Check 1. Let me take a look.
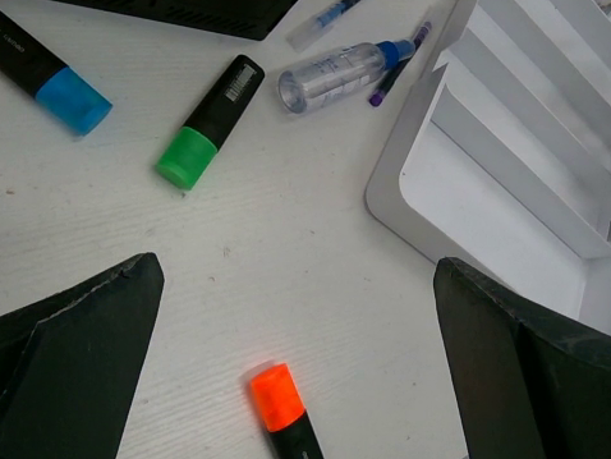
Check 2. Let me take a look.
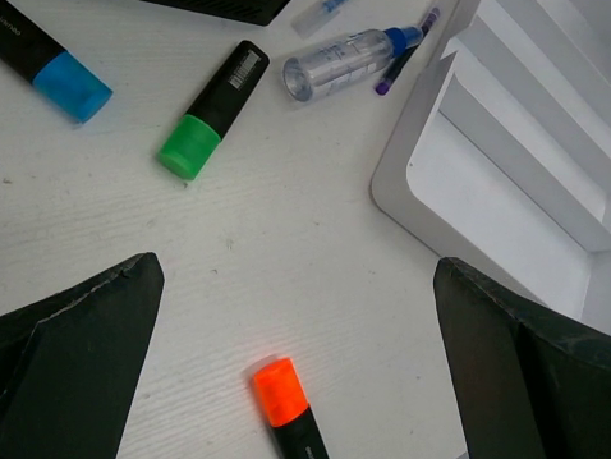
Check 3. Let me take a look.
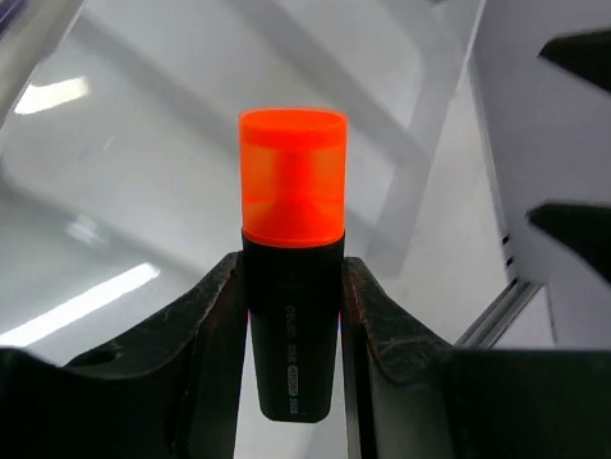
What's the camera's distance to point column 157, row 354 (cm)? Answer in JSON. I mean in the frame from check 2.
{"result_cm": 29}
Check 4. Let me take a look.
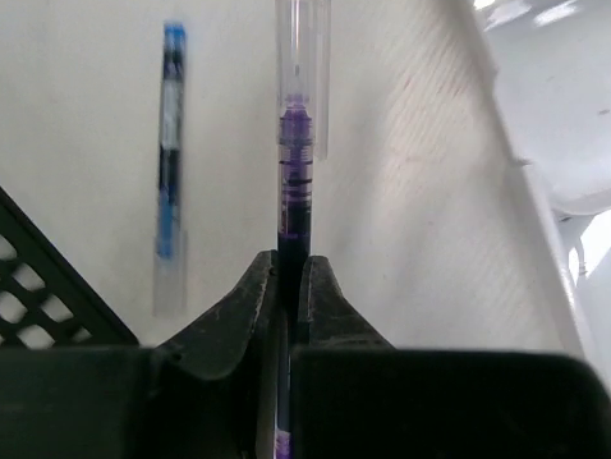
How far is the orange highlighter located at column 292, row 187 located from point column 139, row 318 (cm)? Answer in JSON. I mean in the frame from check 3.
{"result_cm": 19}
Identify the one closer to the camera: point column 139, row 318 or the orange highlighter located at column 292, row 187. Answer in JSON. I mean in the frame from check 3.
{"result": "orange highlighter located at column 292, row 187"}
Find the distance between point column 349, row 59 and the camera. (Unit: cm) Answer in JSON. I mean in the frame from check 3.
{"result_cm": 37}
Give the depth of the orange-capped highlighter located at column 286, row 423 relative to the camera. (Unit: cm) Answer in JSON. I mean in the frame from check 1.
{"result_cm": 31}
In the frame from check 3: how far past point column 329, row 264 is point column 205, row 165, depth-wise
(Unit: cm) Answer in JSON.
{"result_cm": 17}
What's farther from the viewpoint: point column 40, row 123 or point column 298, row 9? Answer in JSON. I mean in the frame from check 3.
{"result": "point column 298, row 9"}
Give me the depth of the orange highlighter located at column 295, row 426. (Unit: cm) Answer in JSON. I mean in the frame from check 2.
{"result_cm": 31}
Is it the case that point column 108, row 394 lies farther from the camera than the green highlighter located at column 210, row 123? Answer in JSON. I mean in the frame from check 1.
{"result": false}
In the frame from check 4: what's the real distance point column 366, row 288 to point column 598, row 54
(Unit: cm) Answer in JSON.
{"result_cm": 14}
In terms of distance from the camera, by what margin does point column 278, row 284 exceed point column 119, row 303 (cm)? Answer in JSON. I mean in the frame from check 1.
{"result_cm": 22}
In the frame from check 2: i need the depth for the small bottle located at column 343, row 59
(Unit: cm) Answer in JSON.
{"result_cm": 35}
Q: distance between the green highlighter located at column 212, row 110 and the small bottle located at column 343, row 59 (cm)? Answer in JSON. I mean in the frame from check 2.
{"result_cm": 11}
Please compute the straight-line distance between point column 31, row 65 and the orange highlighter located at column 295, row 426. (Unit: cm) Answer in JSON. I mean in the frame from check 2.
{"result_cm": 25}
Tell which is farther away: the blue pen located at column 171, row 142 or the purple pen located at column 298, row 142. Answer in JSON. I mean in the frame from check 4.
{"result": "blue pen"}
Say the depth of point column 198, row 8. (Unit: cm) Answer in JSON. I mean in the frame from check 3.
{"result_cm": 29}
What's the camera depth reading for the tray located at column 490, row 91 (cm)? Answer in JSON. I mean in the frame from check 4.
{"result_cm": 20}
